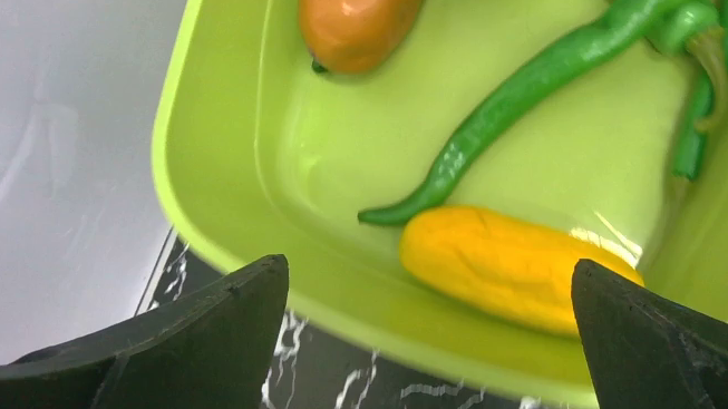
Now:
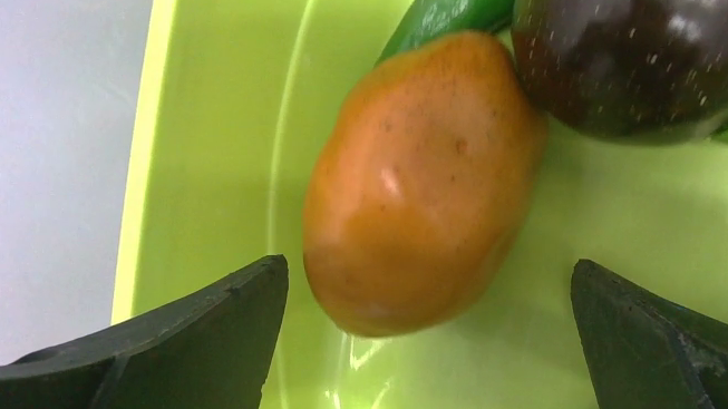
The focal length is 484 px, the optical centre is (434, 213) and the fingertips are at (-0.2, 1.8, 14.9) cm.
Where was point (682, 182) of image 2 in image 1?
[485, 7]
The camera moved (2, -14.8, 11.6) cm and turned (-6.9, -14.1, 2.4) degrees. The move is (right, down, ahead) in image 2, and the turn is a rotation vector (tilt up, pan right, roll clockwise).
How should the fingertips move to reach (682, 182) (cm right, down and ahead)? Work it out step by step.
In image 1: (485, 7)
Lens distortion: small
Corrected for the turn = (485, 7) rotated by (6.9, 14.1, -2.4) degrees = (608, -86)
Shift in y = -86 - 182 = -268 px
Pixels from centre = -86 - 213 = -299 px
Depth = (focal length * move down - pixels from centre * move ahead) / shift = (484 * (-14.8) - (-299) * 11.6) / (-268) = (-7163.2 - (-3468.4)) / (-268) = -3694.8 / (-268) = 13.8 cm
Right of the camera = (x - centre x) * depth / focal length = (682 - 434) * 13.8 / 484 = 7.1 cm
Down from the camera = (y - centre y) * depth / focal length = (182 - 213) * 13.8 / 484 = -0.9 cm
Offset = (right, down, depth) - fingertips = (7.1, -0.9, 13.8) - (-0.2, 1.8, 14.9) = (7.3, -2.7, -1.1) cm
Between the fingers? no
